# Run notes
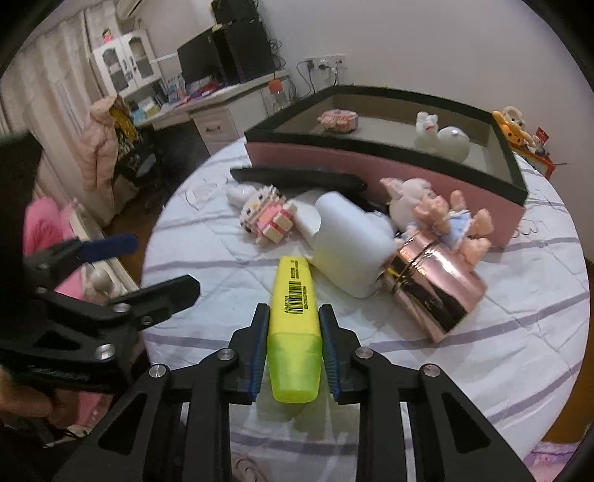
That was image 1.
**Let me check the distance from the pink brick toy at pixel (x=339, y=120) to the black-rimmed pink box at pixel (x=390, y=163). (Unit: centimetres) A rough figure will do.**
roughly 17 centimeters

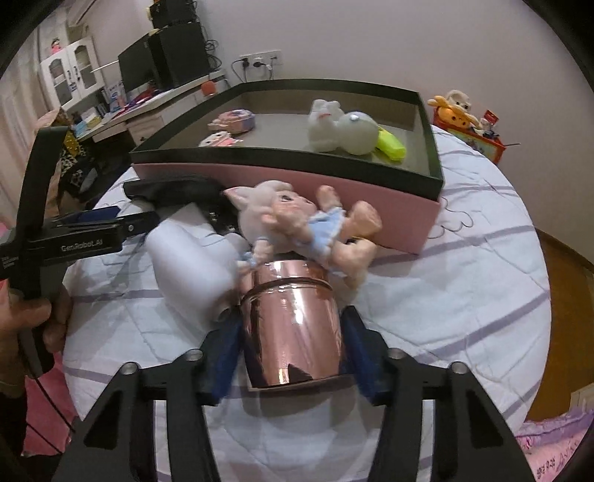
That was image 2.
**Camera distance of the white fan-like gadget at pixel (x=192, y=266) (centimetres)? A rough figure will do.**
roughly 10 centimeters

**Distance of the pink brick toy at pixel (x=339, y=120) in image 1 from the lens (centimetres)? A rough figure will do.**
roughly 28 centimeters

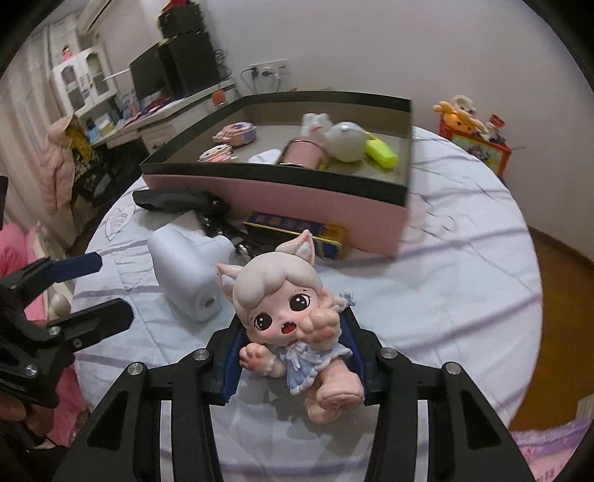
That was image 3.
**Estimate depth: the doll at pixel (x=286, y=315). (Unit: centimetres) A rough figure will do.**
roughly 8 centimeters

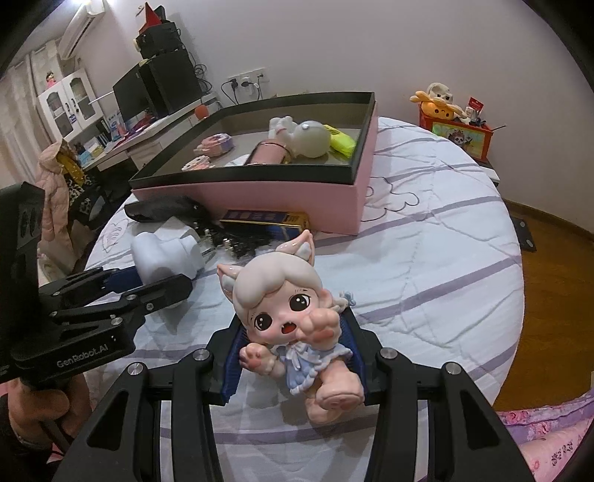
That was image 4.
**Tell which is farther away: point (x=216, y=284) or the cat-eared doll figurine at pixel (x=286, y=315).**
point (x=216, y=284)

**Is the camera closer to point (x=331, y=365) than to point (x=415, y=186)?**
yes

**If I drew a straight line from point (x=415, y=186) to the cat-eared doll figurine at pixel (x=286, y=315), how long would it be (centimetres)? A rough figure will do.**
roughly 18 centimeters

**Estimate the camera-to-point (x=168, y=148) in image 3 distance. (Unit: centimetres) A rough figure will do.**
roughly 25 centimeters

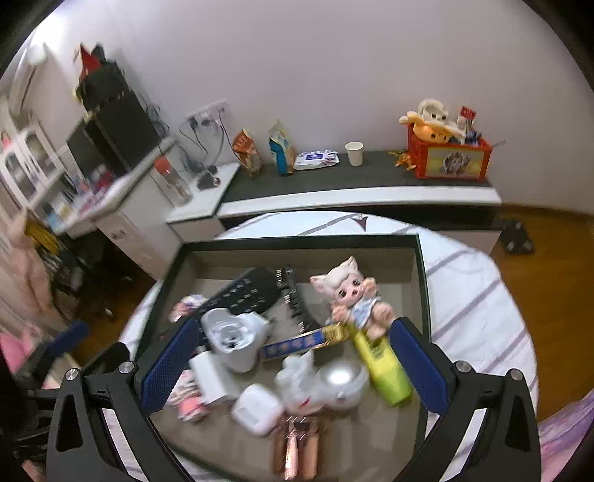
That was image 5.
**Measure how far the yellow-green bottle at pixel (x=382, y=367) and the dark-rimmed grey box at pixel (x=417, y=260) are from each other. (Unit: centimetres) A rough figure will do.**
roughly 10 centimeters

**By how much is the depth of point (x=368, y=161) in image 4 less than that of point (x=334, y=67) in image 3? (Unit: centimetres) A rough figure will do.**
63 centimeters

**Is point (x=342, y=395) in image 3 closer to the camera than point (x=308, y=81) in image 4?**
yes

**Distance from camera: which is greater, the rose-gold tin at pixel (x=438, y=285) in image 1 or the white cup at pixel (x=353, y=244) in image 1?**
the white cup

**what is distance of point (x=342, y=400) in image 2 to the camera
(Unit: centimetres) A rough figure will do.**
roughly 9 centimeters

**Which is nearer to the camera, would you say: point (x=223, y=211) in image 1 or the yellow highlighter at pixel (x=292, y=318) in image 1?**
the yellow highlighter at pixel (x=292, y=318) in image 1

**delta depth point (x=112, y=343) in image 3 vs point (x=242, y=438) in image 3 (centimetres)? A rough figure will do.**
roughly 4 centimeters

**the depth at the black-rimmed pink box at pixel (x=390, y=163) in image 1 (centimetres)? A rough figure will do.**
roughly 16 centimeters

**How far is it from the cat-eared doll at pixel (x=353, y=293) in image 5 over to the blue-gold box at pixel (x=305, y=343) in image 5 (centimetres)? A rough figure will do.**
roughly 6 centimeters

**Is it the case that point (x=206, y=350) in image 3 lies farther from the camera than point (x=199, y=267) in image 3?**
no

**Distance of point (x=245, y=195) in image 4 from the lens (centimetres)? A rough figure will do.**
roughly 18 centimeters

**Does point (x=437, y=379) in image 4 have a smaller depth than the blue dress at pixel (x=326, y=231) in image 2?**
yes

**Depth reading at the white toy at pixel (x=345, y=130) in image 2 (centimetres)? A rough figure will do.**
roughly 18 centimeters

